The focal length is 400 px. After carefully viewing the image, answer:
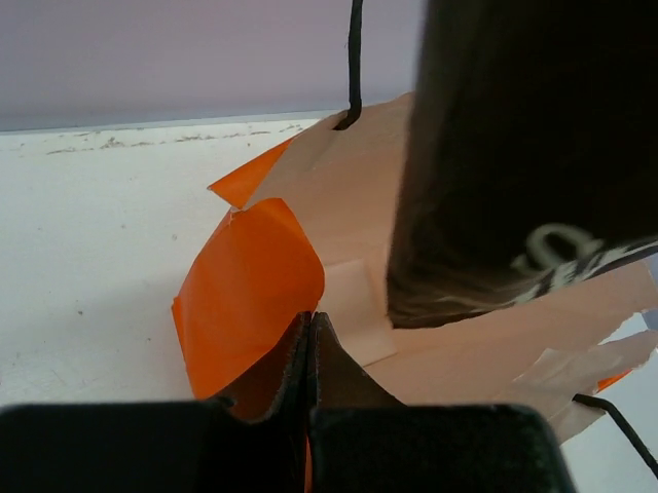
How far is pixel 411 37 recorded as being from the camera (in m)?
0.421

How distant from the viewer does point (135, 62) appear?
33.2 cm

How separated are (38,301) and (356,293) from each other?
26.8 centimetres

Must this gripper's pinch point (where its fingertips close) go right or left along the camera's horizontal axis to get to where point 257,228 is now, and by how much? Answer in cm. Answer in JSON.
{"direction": "left", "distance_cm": 2.4}

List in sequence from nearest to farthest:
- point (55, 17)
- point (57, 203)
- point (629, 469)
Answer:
1. point (55, 17)
2. point (57, 203)
3. point (629, 469)

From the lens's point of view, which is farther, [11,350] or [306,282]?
[11,350]

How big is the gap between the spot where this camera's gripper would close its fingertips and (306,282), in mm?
12

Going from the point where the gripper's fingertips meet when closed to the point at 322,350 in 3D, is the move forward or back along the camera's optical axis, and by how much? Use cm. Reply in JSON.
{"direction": "back", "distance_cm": 4.6}

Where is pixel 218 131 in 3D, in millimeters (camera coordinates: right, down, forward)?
(-123, -124, 419)

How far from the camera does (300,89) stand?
17.43 inches

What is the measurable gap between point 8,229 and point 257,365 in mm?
337

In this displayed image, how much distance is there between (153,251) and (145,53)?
0.166m

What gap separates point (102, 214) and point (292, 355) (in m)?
0.324

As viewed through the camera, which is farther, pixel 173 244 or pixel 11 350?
pixel 173 244

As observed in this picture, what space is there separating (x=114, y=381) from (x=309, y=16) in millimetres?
347

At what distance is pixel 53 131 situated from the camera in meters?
0.355

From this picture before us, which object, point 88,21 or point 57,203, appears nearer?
point 88,21

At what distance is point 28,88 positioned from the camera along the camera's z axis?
32.2 centimetres

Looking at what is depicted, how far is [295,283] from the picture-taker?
15.2cm

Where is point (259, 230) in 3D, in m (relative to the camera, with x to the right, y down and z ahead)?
(-0.031, -0.008, 0.164)

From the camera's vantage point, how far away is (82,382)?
0.309 meters

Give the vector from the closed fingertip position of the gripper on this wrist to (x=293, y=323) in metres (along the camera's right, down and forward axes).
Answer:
(-0.005, -0.001, -0.020)

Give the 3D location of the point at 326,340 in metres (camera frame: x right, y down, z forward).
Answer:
(-0.003, 0.025, 0.111)

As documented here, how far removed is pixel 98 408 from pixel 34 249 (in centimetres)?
36.8

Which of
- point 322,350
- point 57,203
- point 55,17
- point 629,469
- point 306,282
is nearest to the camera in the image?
point 322,350

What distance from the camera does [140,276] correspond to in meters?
0.348

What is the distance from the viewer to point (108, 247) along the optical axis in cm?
34.5
